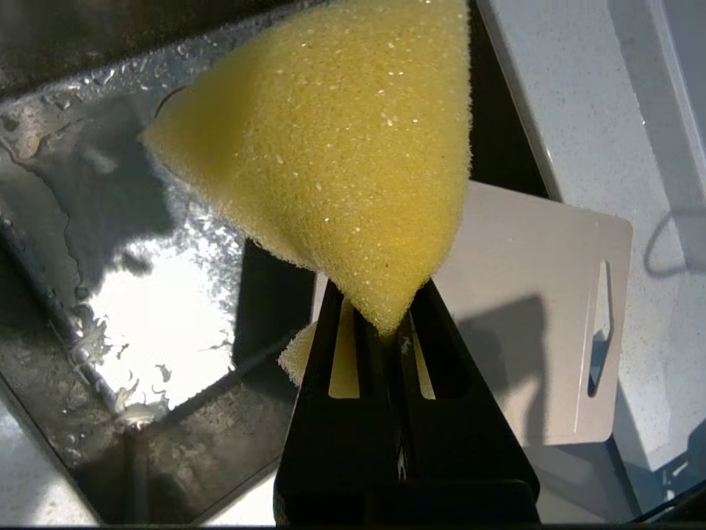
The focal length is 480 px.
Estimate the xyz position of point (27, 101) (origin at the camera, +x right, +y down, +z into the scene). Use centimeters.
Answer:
(-34.5, -17.4, 49.3)

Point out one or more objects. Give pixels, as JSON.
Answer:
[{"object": "sponge", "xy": [337, 146]}]

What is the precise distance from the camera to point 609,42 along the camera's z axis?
1.642 ft

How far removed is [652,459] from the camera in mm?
605

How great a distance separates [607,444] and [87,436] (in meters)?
0.616

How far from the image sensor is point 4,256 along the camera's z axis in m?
0.474

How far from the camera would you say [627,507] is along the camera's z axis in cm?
64.1

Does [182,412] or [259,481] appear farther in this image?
[182,412]

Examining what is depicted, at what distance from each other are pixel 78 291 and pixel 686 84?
0.655 metres

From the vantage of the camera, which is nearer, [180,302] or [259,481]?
[259,481]

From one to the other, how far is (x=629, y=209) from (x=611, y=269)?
0.074 metres

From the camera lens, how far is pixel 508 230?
511 millimetres

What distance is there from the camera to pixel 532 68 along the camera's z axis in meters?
0.535

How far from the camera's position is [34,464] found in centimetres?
29.8

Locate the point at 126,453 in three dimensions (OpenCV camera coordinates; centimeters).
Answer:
(-23.6, 19.6, 48.4)

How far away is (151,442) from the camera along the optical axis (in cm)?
52.1

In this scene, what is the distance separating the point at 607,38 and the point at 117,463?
25.95 inches
